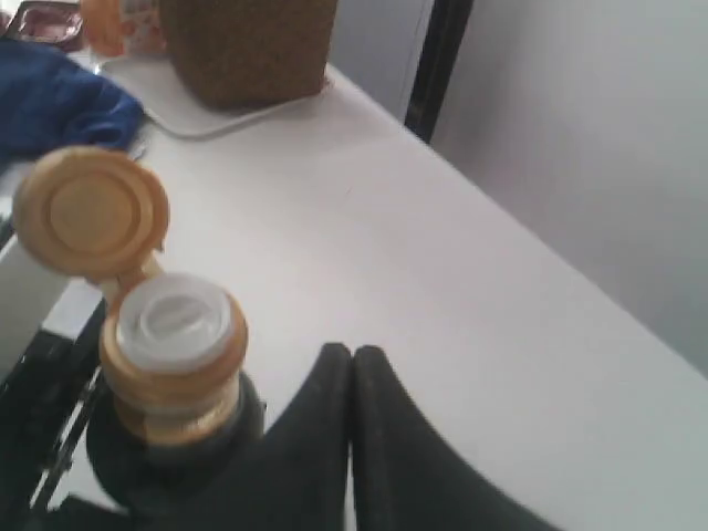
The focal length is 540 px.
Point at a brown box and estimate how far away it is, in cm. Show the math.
Pixel: (249, 44)
Opposite edges: (168, 55), (328, 55)
Apparent size = 328 − 168 = 160 px
Actual size ≈ 18.9 cm
Depth = focal length × actual size / apparent size = 540 × 18.9 / 160 = 63.8 cm
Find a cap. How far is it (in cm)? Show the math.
Pixel: (91, 209)
Opposite edges: (76, 275), (106, 149)
Apparent size = √((106 − 76)² + (275 − 149)²) = 130 px
Actual size ≈ 3.7 cm
Depth = focal length × actual size / apparent size = 540 × 3.7 / 130 = 15.4 cm
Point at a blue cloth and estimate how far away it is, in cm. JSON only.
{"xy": [56, 105], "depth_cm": 54.6}
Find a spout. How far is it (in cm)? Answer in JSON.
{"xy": [173, 321], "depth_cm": 15.8}
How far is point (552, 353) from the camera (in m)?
0.47
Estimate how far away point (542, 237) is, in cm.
117.0
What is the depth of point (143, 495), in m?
0.20
